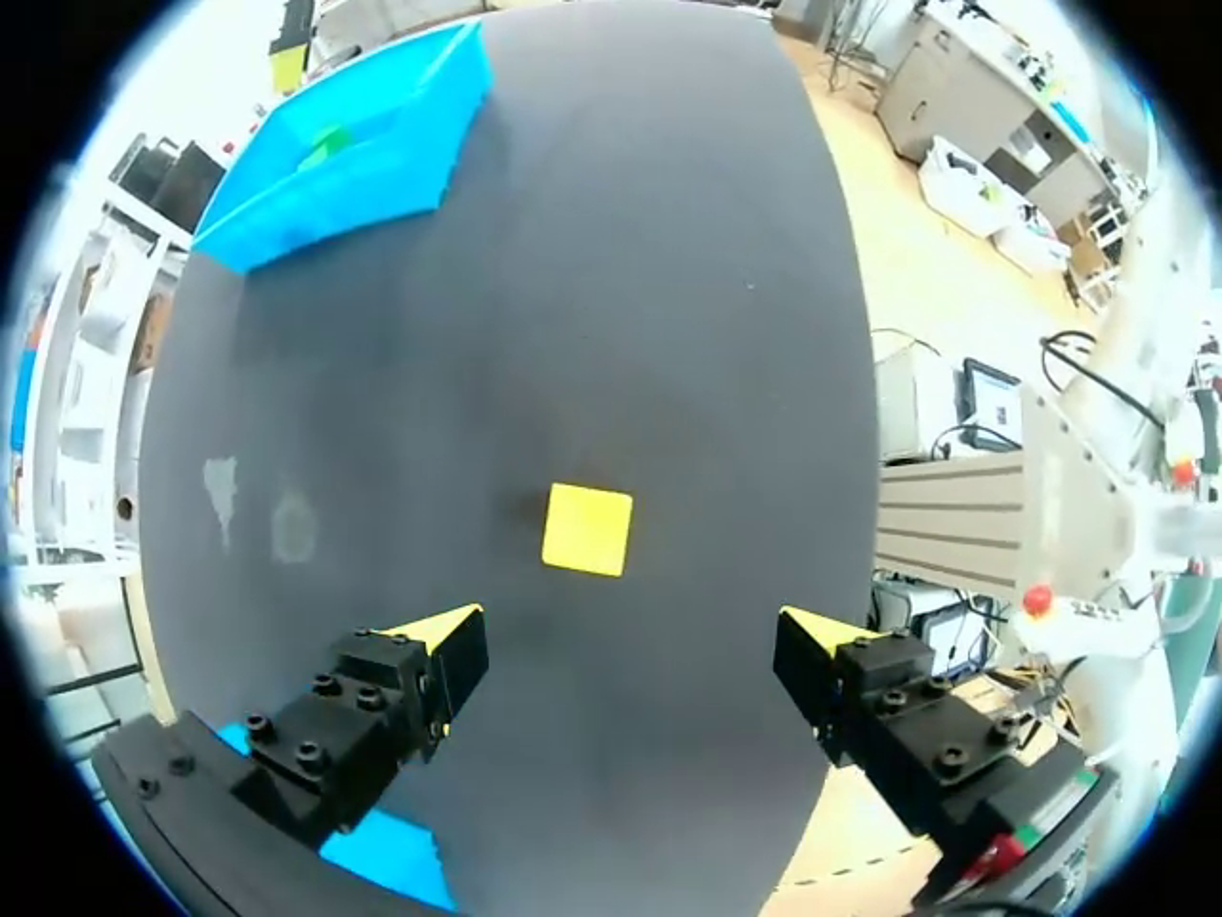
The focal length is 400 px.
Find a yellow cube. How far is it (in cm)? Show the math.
Pixel: (587, 520)
Opposite edges: (547, 523), (626, 536)
Size in pixels = √((626 - 547)² + (536 - 523)²) = 80 px
Physical size ≈ 3.0 cm
Depth = focal length · physical size / size in pixels = 400 · 3.0 / 80 = 15.0 cm
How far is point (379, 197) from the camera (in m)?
0.163
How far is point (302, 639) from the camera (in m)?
0.170
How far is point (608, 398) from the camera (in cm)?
18.3
